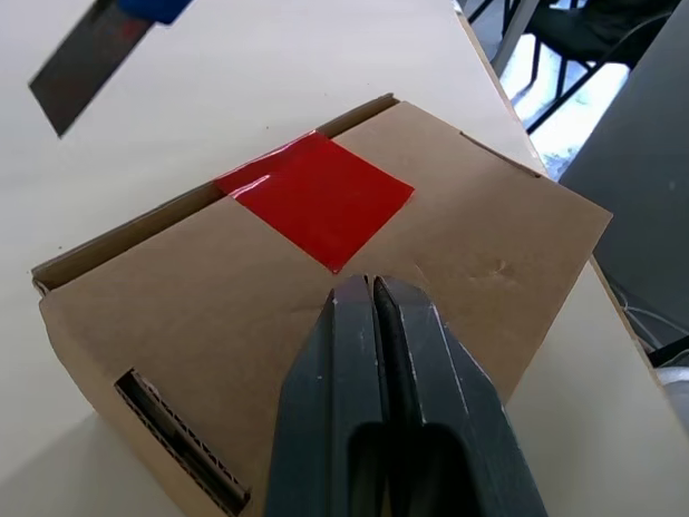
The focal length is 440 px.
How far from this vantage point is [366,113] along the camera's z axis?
0.586 ft

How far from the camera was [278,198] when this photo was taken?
13.0 cm

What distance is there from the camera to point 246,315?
101 millimetres

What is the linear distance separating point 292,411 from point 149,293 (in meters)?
0.06

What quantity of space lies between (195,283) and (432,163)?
0.304 feet

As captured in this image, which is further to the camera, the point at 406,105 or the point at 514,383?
the point at 406,105

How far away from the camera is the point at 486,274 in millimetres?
123

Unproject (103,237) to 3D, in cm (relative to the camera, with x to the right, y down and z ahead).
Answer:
(-6.2, -0.5, 11.1)

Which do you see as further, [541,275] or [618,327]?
[618,327]

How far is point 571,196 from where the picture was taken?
153 mm

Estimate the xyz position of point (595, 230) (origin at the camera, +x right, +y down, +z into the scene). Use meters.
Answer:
(0.082, -0.009, 0.141)

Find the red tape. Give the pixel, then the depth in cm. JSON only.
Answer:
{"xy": [317, 197], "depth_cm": 13.3}

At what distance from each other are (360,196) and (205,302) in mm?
59

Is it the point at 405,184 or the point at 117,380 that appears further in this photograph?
the point at 405,184

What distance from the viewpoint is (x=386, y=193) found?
139mm

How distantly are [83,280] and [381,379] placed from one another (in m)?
0.08

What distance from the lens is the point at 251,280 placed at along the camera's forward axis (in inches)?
4.25

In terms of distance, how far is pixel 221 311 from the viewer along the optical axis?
0.10 meters
